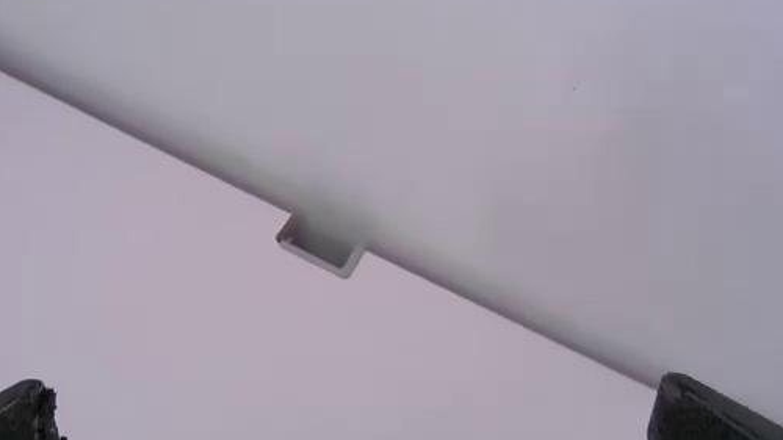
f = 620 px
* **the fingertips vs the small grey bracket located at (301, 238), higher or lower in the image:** Lower.
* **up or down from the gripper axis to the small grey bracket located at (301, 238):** Down.
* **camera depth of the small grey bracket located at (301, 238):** 52.1cm.
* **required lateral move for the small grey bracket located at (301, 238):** Left.
